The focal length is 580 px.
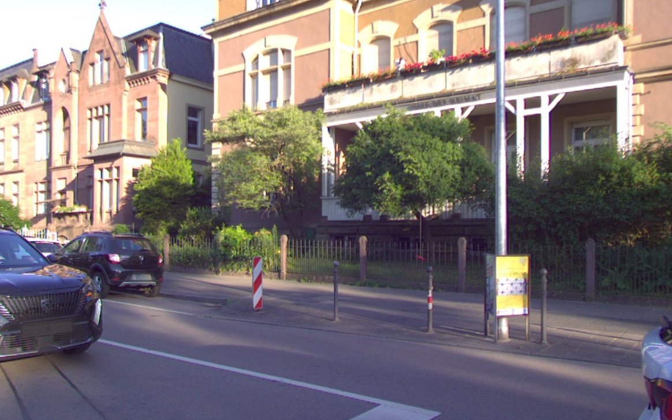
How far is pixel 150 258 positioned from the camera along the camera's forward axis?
1386 centimetres

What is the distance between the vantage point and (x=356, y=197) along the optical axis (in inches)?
672

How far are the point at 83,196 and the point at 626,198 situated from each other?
30.7 meters

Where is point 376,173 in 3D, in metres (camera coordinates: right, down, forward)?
(1.08, -0.97, 15.93)

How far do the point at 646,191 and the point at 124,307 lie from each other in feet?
37.5

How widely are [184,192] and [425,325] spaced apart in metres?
20.3

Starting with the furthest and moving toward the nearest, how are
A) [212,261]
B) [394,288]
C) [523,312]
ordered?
[212,261] → [394,288] → [523,312]

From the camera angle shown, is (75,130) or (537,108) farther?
(75,130)

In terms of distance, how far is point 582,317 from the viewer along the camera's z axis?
10899mm

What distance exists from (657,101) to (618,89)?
1.12 metres

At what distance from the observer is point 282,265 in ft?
57.8

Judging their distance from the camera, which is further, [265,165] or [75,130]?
[75,130]

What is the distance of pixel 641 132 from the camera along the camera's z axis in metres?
16.5

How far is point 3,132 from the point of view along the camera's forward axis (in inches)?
1657

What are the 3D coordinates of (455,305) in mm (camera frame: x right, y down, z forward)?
(2518, 1982, 12454)

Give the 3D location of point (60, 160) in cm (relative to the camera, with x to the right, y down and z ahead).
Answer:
(-1802, -318, 3639)

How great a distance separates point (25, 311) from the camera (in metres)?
5.76

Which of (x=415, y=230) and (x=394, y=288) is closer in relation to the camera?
(x=394, y=288)

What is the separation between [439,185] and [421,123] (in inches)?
121

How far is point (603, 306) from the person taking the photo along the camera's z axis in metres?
12.1

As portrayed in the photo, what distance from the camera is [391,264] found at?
1828cm

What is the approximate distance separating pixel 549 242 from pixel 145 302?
32.8ft

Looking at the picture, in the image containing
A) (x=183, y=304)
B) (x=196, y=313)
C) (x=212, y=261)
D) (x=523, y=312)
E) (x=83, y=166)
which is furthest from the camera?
(x=83, y=166)
